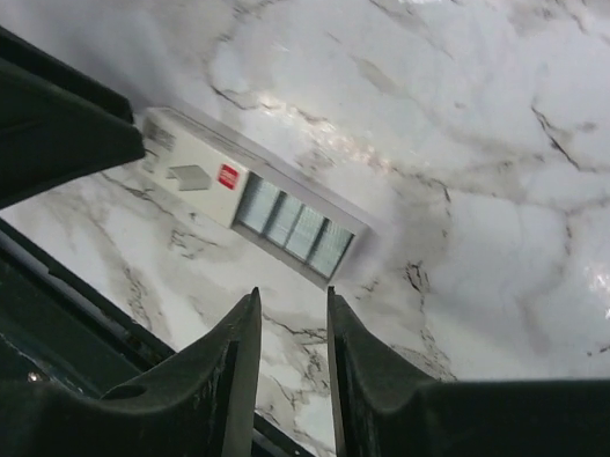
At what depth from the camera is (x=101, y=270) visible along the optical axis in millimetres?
266

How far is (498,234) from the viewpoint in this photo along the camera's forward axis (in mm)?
162

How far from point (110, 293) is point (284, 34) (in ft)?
0.598

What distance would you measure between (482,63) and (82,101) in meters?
0.139

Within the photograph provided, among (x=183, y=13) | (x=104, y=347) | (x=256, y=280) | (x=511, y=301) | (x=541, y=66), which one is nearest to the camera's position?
(x=541, y=66)

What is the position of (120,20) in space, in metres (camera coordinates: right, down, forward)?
(-0.082, -0.092, 0.205)

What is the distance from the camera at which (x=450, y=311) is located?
17.9cm

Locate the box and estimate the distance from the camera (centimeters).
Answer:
(252, 200), 18.9 centimeters

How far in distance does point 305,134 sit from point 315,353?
0.336ft

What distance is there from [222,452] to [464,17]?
142 millimetres

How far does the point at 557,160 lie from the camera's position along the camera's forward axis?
5.76 inches

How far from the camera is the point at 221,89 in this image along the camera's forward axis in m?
0.193

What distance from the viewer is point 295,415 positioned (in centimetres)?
23.4

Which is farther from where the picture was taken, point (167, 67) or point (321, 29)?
point (167, 67)

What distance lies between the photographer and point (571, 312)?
159 millimetres

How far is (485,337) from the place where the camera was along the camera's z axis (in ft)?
0.576

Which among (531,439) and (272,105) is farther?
(272,105)

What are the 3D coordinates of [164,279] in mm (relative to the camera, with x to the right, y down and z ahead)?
(-75, 28, 245)
